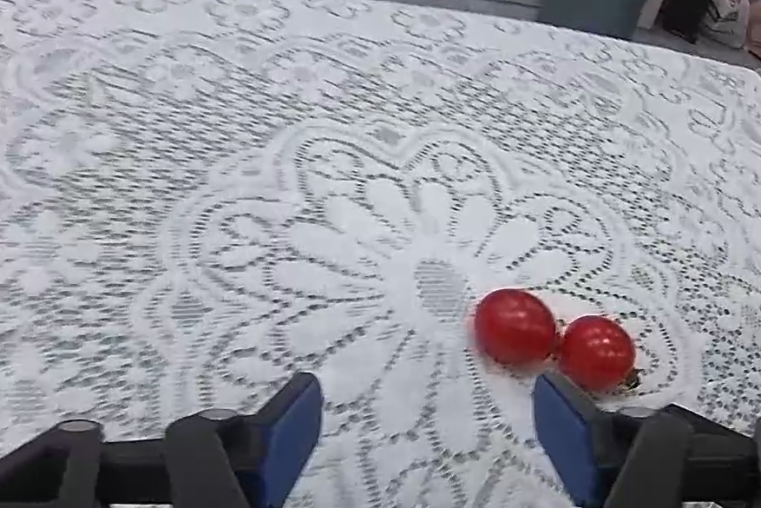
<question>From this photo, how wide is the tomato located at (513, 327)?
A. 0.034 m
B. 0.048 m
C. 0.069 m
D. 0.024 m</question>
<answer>A.</answer>
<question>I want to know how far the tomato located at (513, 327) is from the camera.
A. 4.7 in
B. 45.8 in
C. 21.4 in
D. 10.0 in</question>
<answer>D.</answer>
